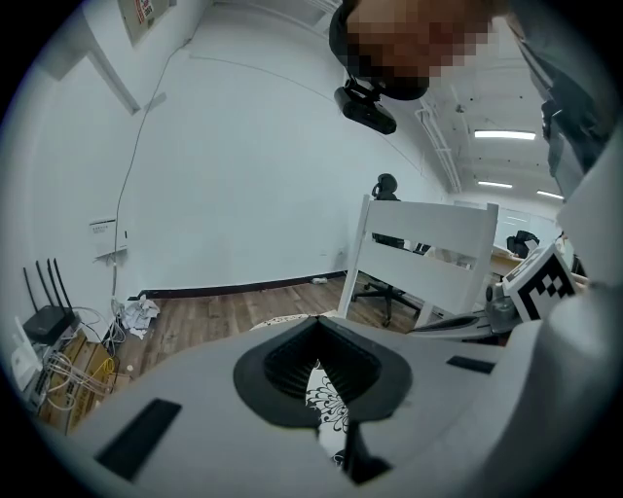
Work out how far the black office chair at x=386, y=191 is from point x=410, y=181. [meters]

It's about 1.928 m.

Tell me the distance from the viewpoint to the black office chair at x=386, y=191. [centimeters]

It's 99.7 cm away.

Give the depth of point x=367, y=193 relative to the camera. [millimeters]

1739 mm or so.

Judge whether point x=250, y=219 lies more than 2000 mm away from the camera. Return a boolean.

False

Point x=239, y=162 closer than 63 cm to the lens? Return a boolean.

False

